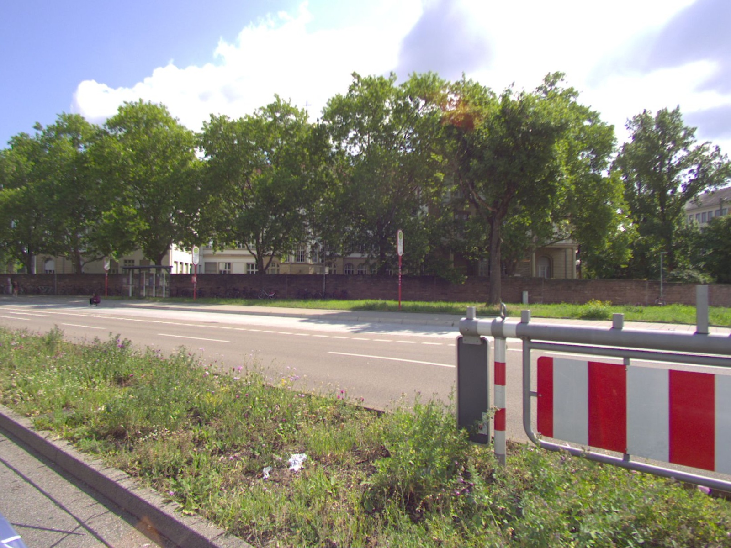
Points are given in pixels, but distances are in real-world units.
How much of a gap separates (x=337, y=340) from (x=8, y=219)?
45.4 m

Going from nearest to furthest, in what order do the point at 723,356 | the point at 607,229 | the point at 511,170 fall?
the point at 723,356
the point at 511,170
the point at 607,229

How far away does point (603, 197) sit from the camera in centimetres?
3625

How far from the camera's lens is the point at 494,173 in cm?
2072

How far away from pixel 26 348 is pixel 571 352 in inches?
388

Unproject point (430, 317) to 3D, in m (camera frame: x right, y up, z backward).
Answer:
(2.47, -1.62, -17.81)

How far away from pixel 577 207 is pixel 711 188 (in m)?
28.1

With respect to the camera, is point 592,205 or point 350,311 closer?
point 350,311

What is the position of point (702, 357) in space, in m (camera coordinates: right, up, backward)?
(6.23, -1.51, -8.90)

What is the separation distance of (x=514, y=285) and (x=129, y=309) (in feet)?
98.7

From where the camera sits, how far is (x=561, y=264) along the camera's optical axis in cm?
5365

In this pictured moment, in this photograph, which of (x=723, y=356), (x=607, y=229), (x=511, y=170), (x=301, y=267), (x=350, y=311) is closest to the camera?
(x=723, y=356)

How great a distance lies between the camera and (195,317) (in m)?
21.0

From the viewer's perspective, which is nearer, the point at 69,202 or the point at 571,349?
the point at 571,349

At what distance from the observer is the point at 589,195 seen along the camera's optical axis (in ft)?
122

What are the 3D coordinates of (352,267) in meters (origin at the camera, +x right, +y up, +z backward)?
(-2.31, 1.03, -78.09)

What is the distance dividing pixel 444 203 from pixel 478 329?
3019 cm

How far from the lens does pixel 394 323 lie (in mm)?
17124

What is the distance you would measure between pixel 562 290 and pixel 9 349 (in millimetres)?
39921

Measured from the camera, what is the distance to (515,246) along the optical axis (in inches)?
1386

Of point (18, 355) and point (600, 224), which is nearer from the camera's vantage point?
point (18, 355)

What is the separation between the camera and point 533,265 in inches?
1982

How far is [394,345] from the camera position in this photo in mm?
10121
